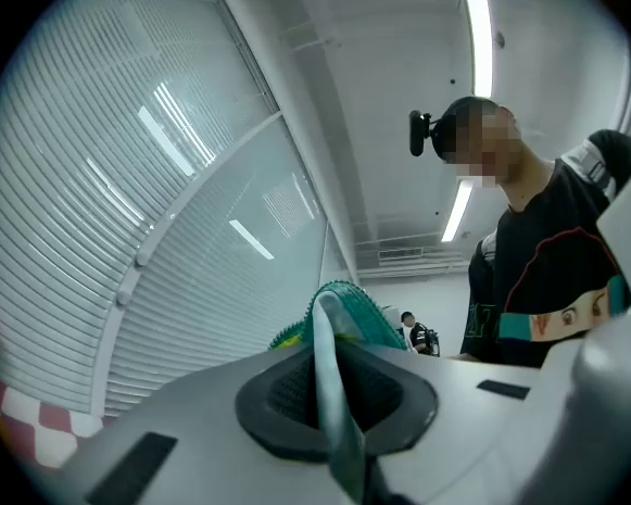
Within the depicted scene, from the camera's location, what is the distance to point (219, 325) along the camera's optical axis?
48.7 cm

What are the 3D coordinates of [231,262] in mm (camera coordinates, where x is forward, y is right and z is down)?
(576, -310, 36)

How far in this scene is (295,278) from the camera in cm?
101.0

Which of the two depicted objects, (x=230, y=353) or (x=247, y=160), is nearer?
(x=230, y=353)

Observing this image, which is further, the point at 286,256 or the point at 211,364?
the point at 286,256

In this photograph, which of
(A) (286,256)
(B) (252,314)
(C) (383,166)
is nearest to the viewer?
(B) (252,314)

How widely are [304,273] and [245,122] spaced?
95.3cm

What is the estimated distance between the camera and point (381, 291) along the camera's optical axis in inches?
131.23

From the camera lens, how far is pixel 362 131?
1.763 metres

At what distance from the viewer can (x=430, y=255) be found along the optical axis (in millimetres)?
2930

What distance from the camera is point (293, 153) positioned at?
111.6 cm

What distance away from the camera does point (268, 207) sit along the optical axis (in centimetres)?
81.4

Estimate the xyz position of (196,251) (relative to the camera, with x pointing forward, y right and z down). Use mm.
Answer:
(444, -364, -4)

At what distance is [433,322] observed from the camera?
2.553 meters

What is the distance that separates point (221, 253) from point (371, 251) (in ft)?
10.701

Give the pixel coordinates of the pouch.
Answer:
(344,305)

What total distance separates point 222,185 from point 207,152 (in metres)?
0.128

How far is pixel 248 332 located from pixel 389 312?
0.586 m
